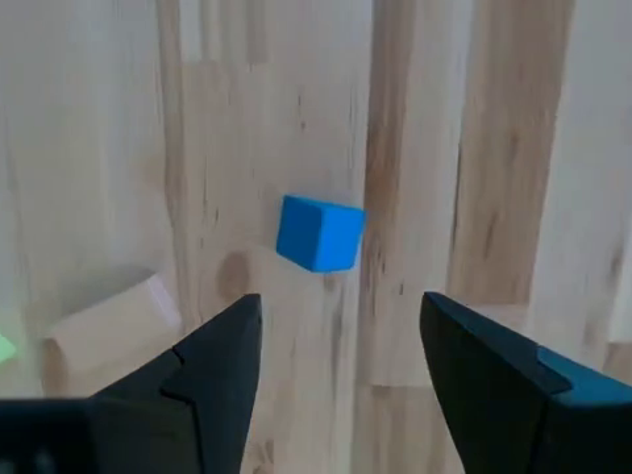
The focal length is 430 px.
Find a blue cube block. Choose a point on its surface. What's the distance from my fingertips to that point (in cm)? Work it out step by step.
Where the fingertips would meet: pixel (346, 310), depth ≈ 10.9 cm
Blue cube block: pixel (319, 235), depth ≈ 19.3 cm
Forward = object depth − fingertip depth = 19.3 − 10.9 = 8.4 cm
Right of the fingertips ≈ -0.4 cm
Down from the fingertips ≈ -2.0 cm
Total distance = √(forward² + right² + down²) = √(8.4² + (-0.4)² + (-2.0)²) = 8.6 cm
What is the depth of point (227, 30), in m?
0.192
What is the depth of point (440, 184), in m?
0.205
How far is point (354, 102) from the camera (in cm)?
19.7
